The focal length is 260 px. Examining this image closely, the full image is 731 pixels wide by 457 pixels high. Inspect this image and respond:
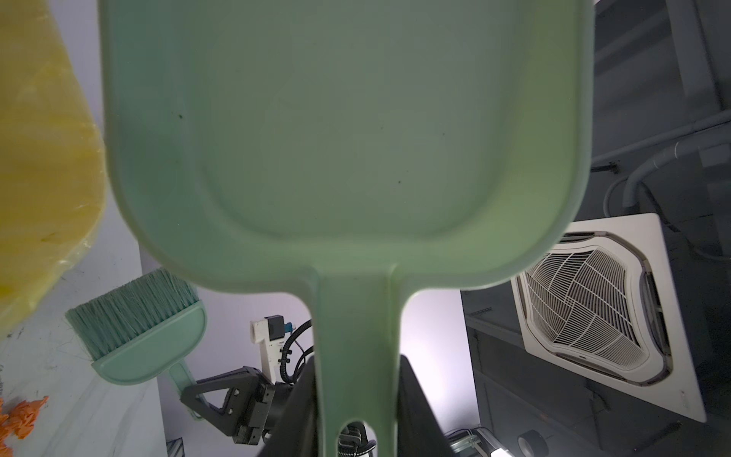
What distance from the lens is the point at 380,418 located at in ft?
0.249

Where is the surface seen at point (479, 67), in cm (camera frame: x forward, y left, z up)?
(9.0, -4.2, 5.1)

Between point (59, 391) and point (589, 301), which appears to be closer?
point (59, 391)

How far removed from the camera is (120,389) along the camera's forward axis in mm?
509

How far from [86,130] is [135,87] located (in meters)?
0.105

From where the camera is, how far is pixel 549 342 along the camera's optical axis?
1.869m

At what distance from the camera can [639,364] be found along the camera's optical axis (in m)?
1.409

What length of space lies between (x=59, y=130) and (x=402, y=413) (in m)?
0.206

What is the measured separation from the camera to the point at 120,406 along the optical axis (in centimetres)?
49.9

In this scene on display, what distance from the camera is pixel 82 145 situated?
5.55 inches

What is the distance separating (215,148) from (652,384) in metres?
2.214

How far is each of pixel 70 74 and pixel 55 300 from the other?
0.448 metres

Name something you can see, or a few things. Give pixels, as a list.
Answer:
- pan (347, 138)

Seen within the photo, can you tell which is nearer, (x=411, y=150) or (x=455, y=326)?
(x=411, y=150)

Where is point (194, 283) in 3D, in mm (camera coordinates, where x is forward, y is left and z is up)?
(73, 47, -16)

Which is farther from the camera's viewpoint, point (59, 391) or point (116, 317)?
point (59, 391)

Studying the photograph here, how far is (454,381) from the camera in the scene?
0.906 meters

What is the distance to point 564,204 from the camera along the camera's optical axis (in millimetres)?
76
